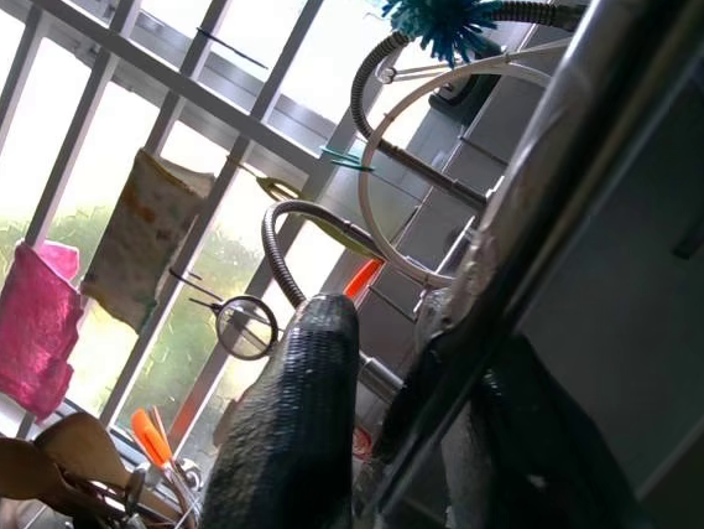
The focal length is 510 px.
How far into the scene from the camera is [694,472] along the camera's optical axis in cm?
46.3

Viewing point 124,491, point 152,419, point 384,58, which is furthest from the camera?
point 152,419

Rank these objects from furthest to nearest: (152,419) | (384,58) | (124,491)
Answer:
(152,419)
(124,491)
(384,58)

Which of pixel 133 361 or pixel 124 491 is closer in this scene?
pixel 124 491

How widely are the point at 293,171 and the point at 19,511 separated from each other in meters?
0.50

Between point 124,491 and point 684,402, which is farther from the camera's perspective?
point 124,491

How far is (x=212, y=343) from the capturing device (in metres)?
0.67

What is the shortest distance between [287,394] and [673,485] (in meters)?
0.56

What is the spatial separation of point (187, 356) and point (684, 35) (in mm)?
719

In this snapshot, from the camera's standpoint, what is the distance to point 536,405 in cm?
6.2

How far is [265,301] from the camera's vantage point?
635mm

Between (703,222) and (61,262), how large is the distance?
78.6 centimetres

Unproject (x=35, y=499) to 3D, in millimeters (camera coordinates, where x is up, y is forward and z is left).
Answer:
(-249, 515, 335)

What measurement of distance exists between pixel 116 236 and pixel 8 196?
222 millimetres

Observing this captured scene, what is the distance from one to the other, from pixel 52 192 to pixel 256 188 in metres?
0.30

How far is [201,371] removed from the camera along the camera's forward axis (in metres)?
0.68

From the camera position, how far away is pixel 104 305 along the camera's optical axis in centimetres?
67.9

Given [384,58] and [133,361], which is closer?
[384,58]

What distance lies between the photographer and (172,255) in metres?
0.65

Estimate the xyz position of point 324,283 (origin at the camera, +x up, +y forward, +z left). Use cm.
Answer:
(-2.5, 65.2, 3.5)

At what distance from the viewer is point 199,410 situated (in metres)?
0.69

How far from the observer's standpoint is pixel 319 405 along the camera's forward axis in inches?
2.49

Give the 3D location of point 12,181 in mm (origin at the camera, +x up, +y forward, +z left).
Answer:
(122, 728, 500)
